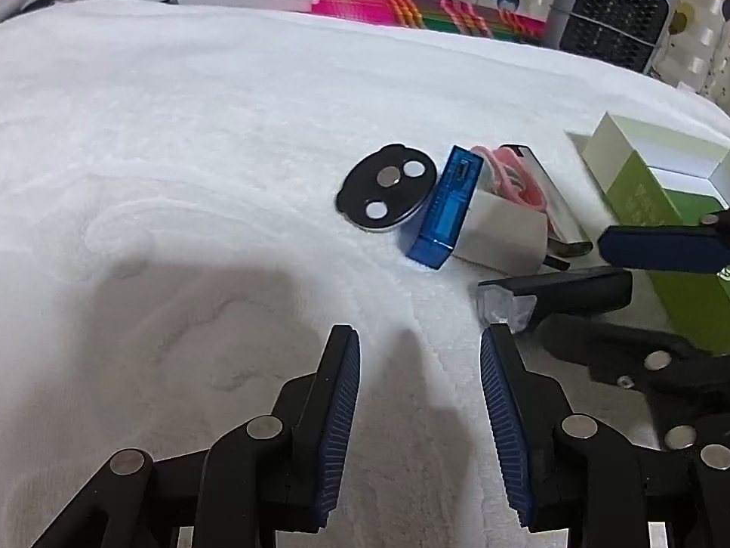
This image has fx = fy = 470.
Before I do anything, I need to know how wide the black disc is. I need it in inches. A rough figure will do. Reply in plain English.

About 2 inches.

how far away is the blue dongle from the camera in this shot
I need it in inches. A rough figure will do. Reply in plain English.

I'd estimate 8 inches.

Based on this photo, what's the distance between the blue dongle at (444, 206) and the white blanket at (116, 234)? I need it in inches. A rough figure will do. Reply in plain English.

Roughly 5 inches in a straight line.

